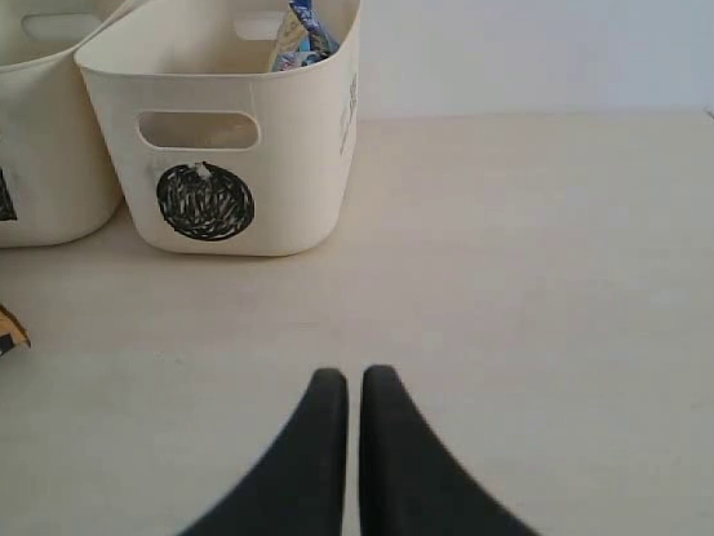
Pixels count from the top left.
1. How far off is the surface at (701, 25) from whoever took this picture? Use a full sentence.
From the viewpoint of this photo, the surface at (701, 25) is 61.3 cm away.
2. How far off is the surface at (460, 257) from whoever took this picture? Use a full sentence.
From the viewpoint of this photo, the surface at (460, 257) is 46.8 cm away.
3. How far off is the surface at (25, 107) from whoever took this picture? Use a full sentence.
From the viewpoint of this photo, the surface at (25, 107) is 42.6 cm away.
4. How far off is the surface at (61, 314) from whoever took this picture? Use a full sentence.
From the viewpoint of this photo, the surface at (61, 314) is 43.4 cm away.
